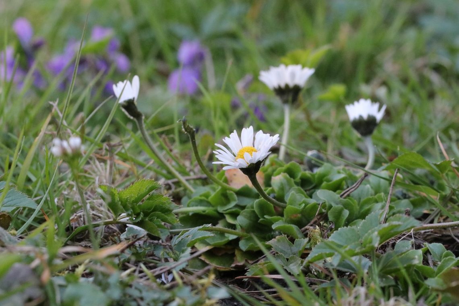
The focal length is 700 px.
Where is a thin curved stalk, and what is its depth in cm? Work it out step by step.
Position in the image: (159, 155)
Edges: (135, 118), (191, 191)
Size in the image = √((191 − 135)² + (191 − 118)²) = 92 px
Real size ≈ 3.5 cm
Depth = focal length × real size ÷ size in the image = 700 × 3.5 ÷ 92 = 26.6 cm
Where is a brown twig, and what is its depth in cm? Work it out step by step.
Position in the image: (389, 196)
Edges: (382, 224), (397, 168)
Size in the image = √((397 − 382)² + (224 − 168)²) = 58 px
Real size ≈ 2.0 cm
Depth = focal length × real size ÷ size in the image = 700 × 2.0 ÷ 58 = 24.1 cm
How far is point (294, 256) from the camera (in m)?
0.23
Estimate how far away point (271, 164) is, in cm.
29.0
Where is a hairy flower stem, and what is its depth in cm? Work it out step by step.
Position in the image: (85, 207)
Edges: (71, 164), (96, 249)
Size in the image = √((96 − 71)² + (249 − 164)²) = 89 px
Real size ≈ 2.6 cm
Depth = focal length × real size ÷ size in the image = 700 × 2.6 ÷ 89 = 20.4 cm
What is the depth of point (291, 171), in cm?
27.7
